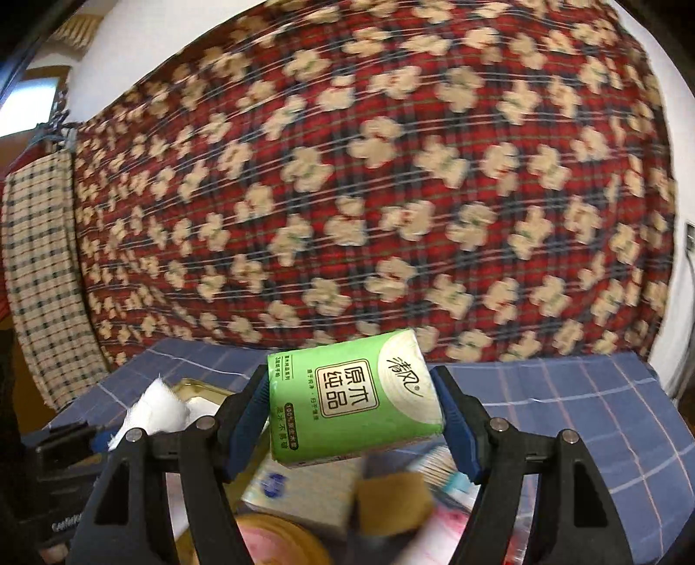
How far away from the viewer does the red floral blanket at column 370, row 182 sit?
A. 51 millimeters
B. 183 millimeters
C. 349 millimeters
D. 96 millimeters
C.
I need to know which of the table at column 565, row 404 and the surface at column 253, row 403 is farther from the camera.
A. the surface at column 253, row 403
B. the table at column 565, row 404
B.
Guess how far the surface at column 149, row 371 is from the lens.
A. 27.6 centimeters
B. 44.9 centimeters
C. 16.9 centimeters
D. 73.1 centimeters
B.
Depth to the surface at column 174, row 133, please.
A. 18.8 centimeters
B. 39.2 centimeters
B.
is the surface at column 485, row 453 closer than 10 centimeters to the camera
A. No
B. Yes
B.
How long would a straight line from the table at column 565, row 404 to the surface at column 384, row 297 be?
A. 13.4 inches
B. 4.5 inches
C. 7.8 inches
A.
